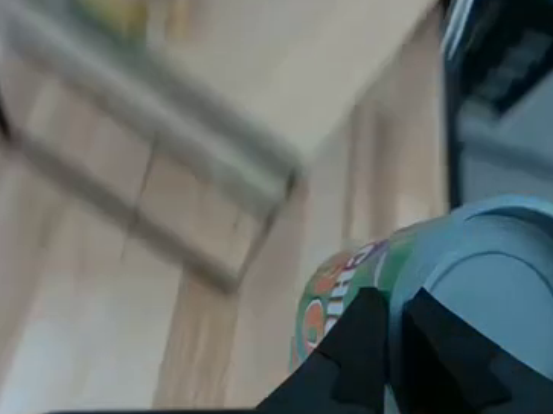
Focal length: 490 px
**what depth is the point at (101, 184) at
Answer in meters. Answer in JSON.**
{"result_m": 0.396}

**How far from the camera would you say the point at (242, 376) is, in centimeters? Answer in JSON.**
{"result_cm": 35.8}

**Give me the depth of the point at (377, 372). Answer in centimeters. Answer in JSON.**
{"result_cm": 6.6}

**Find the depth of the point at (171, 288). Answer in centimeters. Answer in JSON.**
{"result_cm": 37.5}

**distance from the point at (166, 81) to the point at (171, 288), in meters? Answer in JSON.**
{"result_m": 0.163}

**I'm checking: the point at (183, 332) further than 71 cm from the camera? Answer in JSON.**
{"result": false}

